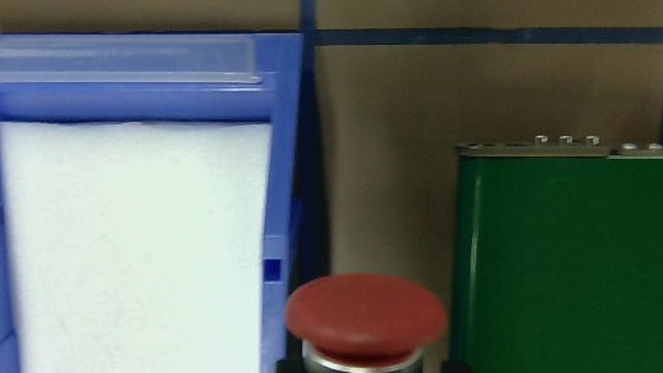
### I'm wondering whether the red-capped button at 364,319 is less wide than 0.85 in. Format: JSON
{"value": false}

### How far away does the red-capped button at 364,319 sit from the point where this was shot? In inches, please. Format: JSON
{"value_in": 5}

